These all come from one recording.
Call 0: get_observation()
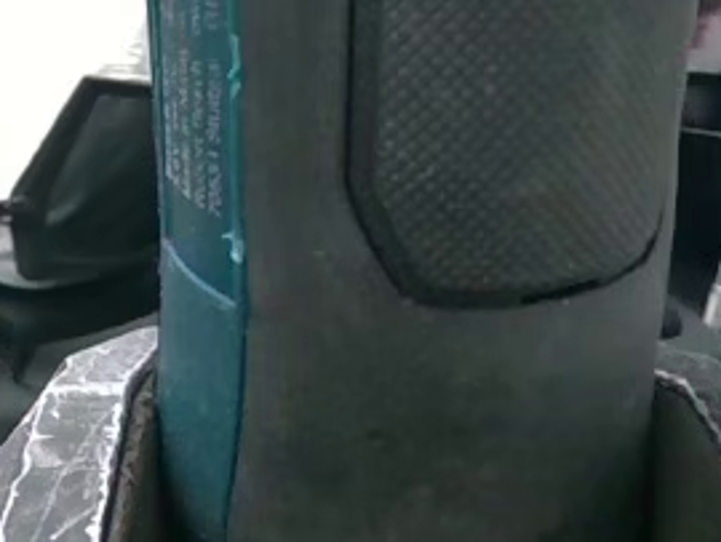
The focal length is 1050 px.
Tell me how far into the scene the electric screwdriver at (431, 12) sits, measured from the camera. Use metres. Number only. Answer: 0.059
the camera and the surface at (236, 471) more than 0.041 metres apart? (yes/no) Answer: yes
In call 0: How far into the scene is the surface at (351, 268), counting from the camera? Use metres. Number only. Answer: 0.063
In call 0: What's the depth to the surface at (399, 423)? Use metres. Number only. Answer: 0.067
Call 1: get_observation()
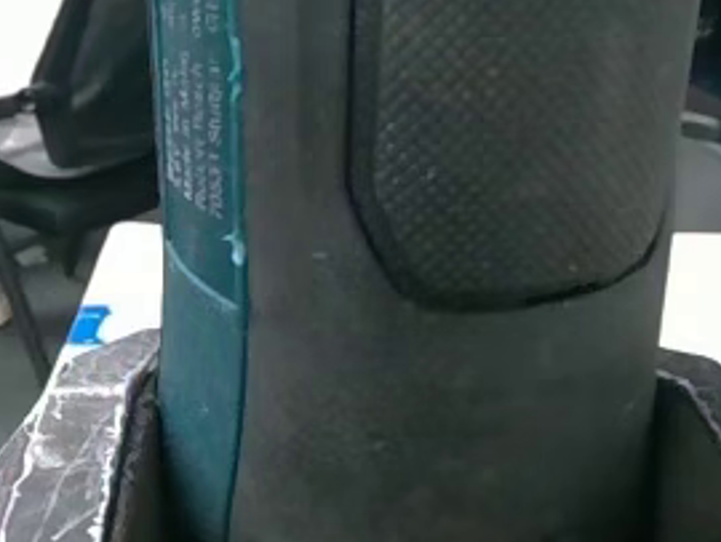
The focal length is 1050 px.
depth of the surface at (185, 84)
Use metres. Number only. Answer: 0.065
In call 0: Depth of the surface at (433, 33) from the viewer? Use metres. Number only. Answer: 0.059
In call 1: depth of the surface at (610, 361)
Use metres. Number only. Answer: 0.070
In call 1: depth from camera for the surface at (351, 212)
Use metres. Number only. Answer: 0.061
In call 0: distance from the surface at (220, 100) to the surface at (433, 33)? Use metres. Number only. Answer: 0.013
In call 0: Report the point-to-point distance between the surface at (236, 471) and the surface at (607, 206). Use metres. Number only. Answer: 0.030
